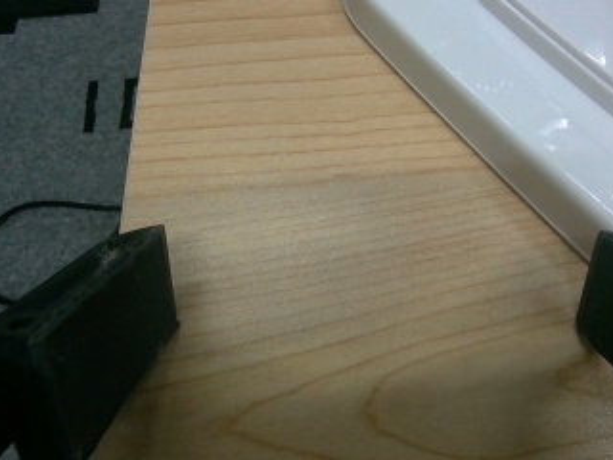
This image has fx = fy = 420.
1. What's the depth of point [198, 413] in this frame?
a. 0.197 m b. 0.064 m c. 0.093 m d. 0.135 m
c
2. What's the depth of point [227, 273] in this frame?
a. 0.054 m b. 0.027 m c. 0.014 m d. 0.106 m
d
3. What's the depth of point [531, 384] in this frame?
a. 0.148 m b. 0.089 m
b
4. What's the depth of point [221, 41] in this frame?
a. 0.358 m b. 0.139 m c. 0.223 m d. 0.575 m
b
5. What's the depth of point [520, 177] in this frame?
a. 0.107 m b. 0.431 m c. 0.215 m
a
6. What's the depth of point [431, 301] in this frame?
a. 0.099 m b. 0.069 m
a
